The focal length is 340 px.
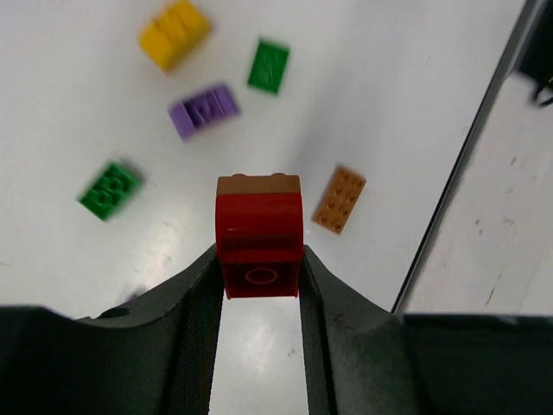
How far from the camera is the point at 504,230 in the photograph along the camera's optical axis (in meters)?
0.371

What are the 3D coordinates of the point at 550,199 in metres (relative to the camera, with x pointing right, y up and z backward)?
(0.319, 0.012, -0.387)

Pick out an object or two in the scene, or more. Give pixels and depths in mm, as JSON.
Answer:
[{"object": "red brick", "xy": [260, 238], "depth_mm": 121}]

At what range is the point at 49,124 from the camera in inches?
12.50

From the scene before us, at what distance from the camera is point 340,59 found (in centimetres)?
34.6

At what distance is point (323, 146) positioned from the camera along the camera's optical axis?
1.142 feet

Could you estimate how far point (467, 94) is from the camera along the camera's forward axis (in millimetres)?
363

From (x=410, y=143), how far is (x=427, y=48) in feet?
0.332

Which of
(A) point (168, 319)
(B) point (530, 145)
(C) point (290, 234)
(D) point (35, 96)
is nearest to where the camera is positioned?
(A) point (168, 319)

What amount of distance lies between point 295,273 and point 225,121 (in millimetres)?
237

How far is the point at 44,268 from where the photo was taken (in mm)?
324

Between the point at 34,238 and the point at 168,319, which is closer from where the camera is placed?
the point at 168,319

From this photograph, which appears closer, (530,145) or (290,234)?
(290,234)

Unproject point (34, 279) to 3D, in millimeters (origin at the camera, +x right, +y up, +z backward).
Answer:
(-233, -68, -323)

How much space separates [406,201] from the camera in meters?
0.361

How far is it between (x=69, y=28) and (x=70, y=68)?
37mm

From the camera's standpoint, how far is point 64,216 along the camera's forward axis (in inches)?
12.72

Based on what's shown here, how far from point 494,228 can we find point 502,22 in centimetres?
22.5
